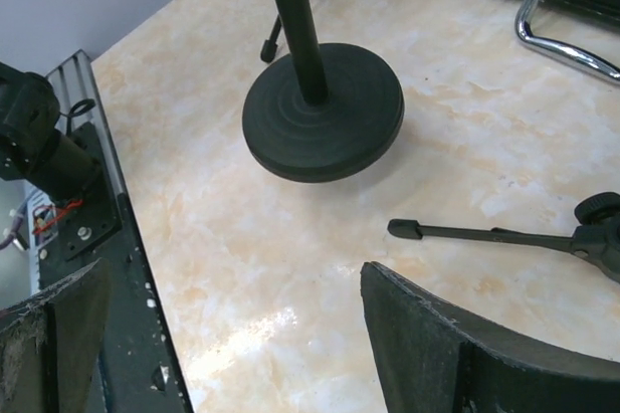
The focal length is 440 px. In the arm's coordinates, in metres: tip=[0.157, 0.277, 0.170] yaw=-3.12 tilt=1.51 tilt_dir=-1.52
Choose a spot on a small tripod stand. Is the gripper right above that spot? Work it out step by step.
Small tripod stand: pixel (618, 241)
Going straight down, the gripper lands at: (350, 384)
Offset right in the image ≈ 0.145 m
Offset up in the image ≈ 0.036 m
Image right, in the arm's axes = (cos(yaw), sin(yaw)) = (cos(-3.12), sin(-3.12)) = (-1.000, -0.022)
Image up, in the arm's axes = (-sin(yaw), cos(yaw)) = (0.022, -1.000)
Move = offset right * image right + offset up * image up = 0.145 * (-1.000, -0.022) + 0.036 * (0.022, -1.000) = (-0.144, -0.039) m
Target = tip + move = (0.157, 0.277) + (-0.144, -0.039) = (0.013, 0.238) m
Distance to move = sqrt((-0.144)^2 + (-0.039)^2) = 0.149 m
Lined up (within 0.02 m)? 0.149 >= 0.02, so no
